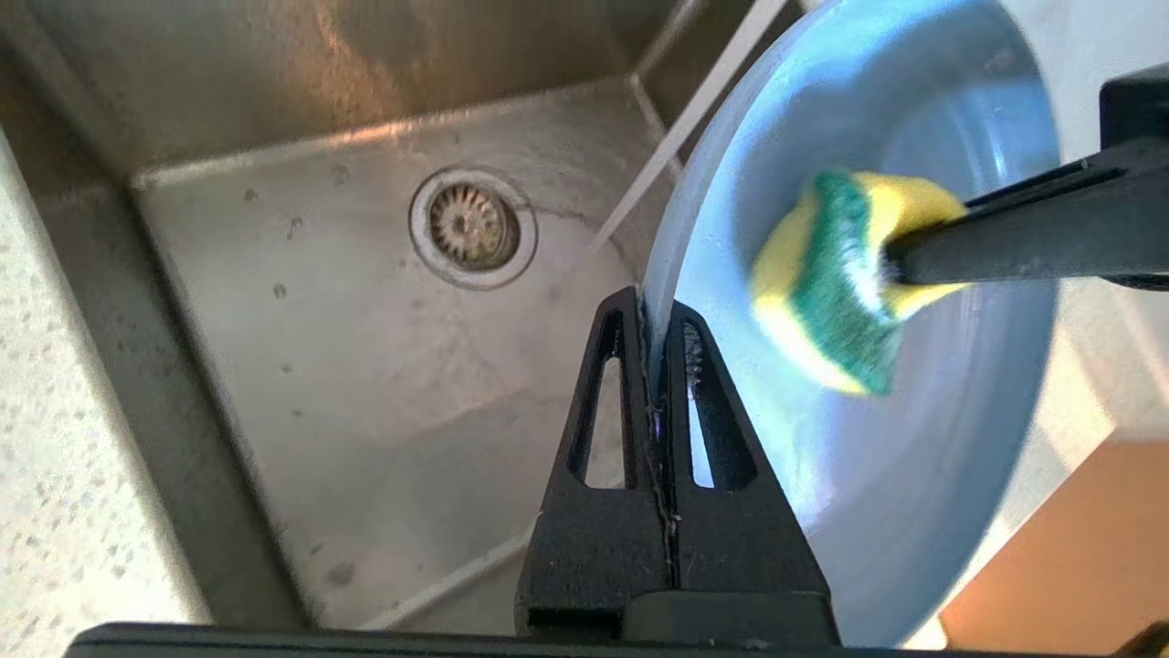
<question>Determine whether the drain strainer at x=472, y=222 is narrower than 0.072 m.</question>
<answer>No.</answer>
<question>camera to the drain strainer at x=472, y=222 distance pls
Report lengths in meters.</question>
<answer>0.536 m.</answer>
